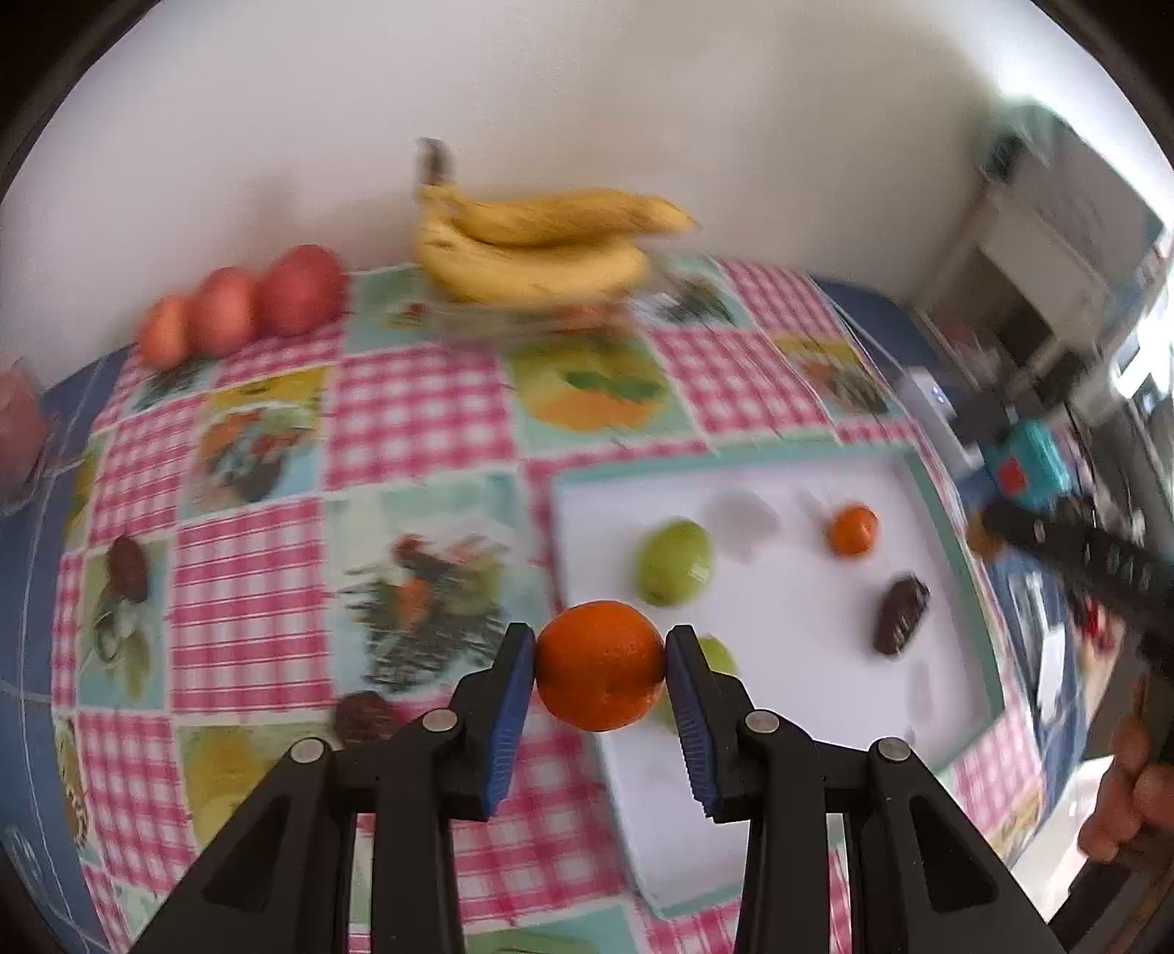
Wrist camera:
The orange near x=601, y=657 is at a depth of 4.5 inches.
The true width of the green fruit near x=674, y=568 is 1.5 inches.
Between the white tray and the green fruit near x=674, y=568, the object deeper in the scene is the white tray.
